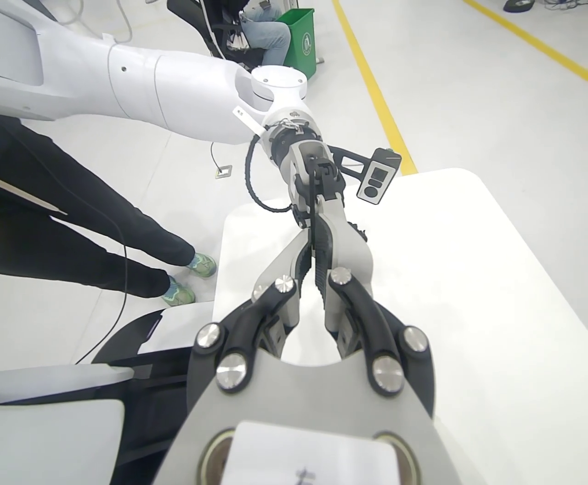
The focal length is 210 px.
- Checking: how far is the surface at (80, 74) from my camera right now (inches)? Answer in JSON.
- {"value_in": 9.4}
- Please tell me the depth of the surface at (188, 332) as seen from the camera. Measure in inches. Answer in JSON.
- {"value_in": 26.9}
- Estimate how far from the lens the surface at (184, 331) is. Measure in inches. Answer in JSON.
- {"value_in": 27.1}
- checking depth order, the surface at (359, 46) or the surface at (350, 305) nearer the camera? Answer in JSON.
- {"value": "surface at (350, 305)"}
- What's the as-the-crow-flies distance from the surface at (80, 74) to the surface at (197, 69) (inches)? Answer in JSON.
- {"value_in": 5.5}
